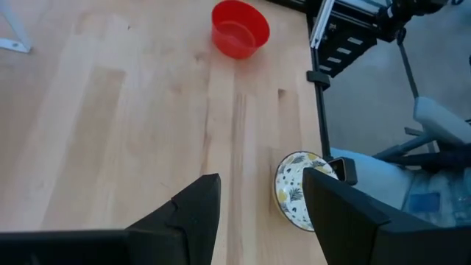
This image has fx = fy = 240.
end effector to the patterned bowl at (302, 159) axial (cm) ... 25.5
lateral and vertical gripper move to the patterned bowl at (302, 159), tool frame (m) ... right by 0.094 / down by 0.114
